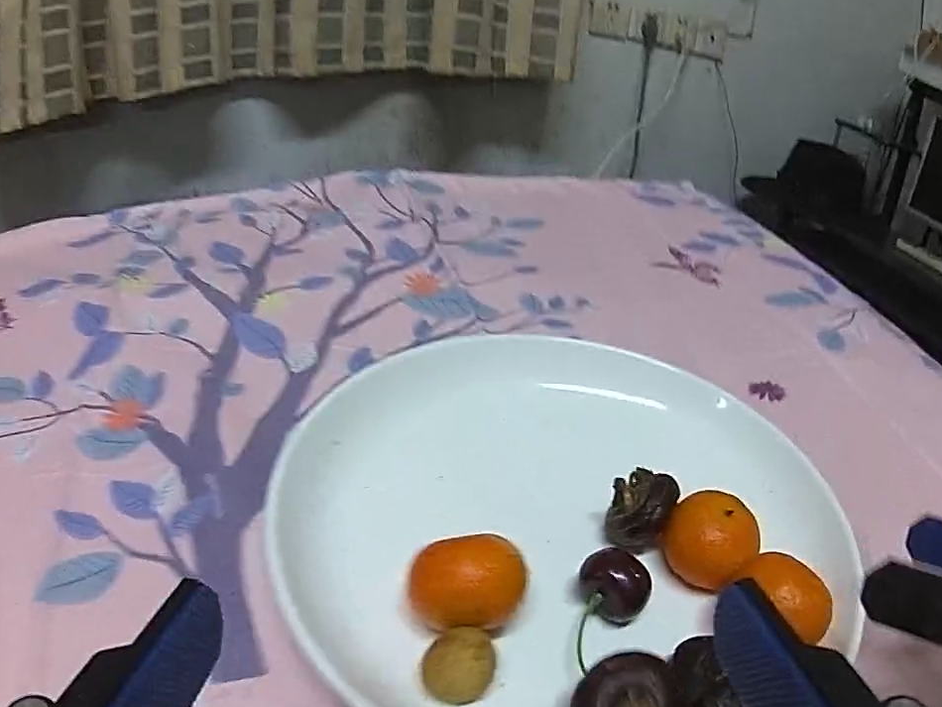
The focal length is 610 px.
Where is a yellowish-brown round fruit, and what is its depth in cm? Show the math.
Pixel: (461, 662)
Endpoints: (420, 666), (495, 666)
Span in pixels = 495 − 420 = 75 px
True span ≈ 2.5 cm
Depth = focal length × true span ÷ span in pixels = 610 × 2.5 ÷ 75 = 20.3 cm
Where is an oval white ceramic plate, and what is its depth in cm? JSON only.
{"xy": [511, 438], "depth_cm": 30.9}
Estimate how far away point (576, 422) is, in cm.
32.0
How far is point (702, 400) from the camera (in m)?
0.32
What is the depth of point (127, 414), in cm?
30.4
